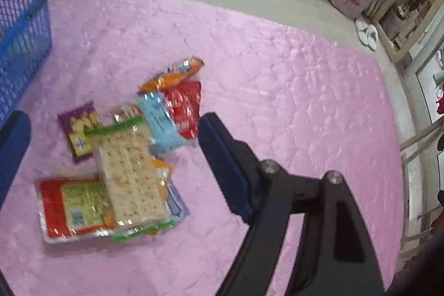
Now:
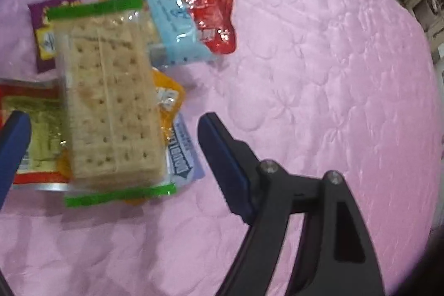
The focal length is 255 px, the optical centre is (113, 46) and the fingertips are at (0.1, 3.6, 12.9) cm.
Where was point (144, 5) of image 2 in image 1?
[142, 118]
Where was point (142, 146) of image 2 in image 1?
[152, 203]
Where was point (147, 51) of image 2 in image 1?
[148, 149]
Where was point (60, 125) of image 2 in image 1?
[102, 197]
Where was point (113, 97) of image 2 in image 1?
[133, 179]
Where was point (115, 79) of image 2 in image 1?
[133, 169]
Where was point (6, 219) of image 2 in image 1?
[70, 258]
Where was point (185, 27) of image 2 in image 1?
[169, 127]
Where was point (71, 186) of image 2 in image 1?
[115, 230]
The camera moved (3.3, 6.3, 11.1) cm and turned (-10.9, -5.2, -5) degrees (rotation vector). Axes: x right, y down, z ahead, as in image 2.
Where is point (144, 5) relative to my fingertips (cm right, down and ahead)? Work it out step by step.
Same point in image 1: (142, 118)
Lens distortion: small
With the camera's turn undone = (142, 118) rotated by (10.9, 5.2, 5) degrees = (160, 72)
Parallax in y = 72 - 5 = 67 px
Pixels from centre = 72 - 46 = 26 px
Depth = (focal length * move down - pixels from centre * move ahead) / parallax = (255 * 6.3 - 26 * 11.1) / 67 = (1606.5 - 288.6) / 67 = 1317.9 / 67 = 19.7 cm
Right of the camera = (x - centre x) * depth / focal length = (144 - 113) * 19.7 / 255 = 2.4 cm
Down from the camera = (y - centre y) * depth / focal length = (5 - 46) * 19.7 / 255 = -3.2 cm
From the fingertips = (right, down, depth) - fingertips = (2.4, -3.2, 19.7) - (0.1, 3.6, 12.9) = (2.3, -6.8, 6.8) cm
Is that point where the fingertips would close? no
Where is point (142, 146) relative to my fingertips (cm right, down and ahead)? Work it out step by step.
Same point in image 1: (152, 203)
Lens distortion: too large to triangulate
Depth: about 13.5 cm
Right of the camera: about 1.6 cm
Down from the camera: about 5.6 cm
From the fingertips = (right, down, depth) - fingertips = (1.6, 5.6, 13.5) - (0.1, 3.6, 12.9) = (1.5, 2.0, 0.6) cm
Is that point where the fingertips would close? no
